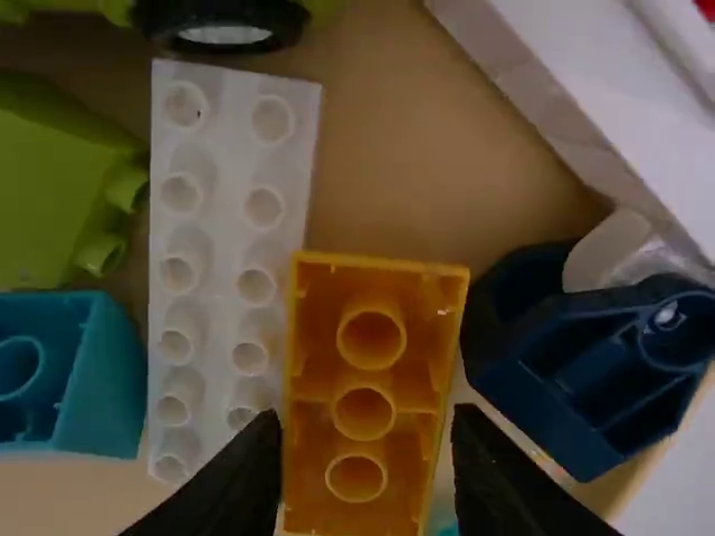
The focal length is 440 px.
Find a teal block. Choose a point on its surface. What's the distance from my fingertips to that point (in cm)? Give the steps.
Where the fingertips would meet: at (369, 430), depth ≈ 9.5 cm
Teal block: at (102, 381), depth ≈ 9.2 cm
Ahead = object depth - fingertip depth = 9.2 - 9.5 = -0.3 cm
Right of the fingertips ≈ -5.7 cm
Down from the fingertips ≈ -1.1 cm
Total distance = √(ahead² + right² + down²) = √((-0.3)² + (-5.7)² + (-1.1)²) = 5.8 cm
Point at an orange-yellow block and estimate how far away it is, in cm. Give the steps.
Pixel: (314, 470)
Opposite edges: (285, 390), (445, 406)
Apparent span = √((445 - 285)² + (406 - 390)²) = 161 px
Physical span ≈ 3.1 cm
Distance = focal length · physical span / apparent span = 440 · 3.1 / 161 = 8.5 cm
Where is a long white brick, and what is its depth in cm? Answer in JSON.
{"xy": [229, 247], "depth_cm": 9.3}
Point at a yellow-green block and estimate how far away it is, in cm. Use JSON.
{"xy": [50, 180], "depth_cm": 7.7}
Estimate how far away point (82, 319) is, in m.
0.095
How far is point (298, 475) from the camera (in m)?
0.092
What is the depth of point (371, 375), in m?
0.084
